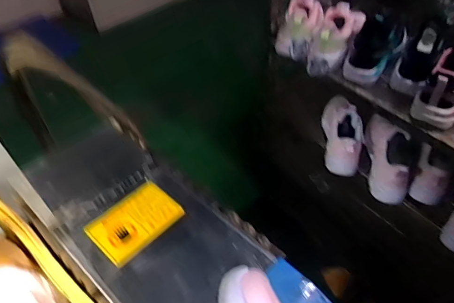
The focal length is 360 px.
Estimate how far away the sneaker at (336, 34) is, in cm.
80.8
